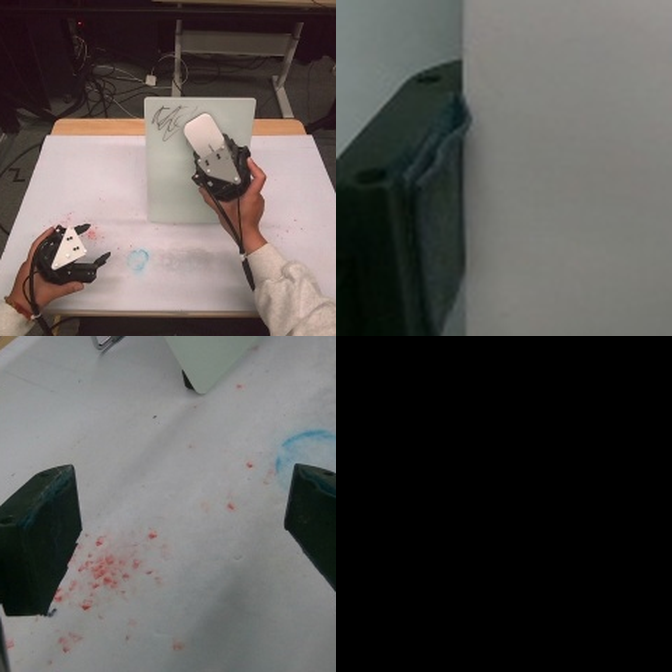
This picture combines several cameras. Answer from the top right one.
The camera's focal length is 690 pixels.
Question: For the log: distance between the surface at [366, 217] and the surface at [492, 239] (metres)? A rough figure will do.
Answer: about 0.02 m

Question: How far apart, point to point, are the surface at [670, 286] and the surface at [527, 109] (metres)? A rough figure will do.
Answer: about 0.03 m

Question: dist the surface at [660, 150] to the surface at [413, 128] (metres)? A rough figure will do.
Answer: about 0.03 m

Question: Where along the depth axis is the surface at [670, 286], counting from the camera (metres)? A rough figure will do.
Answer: about 0.09 m

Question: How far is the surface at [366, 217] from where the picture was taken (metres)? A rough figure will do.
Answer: about 0.07 m

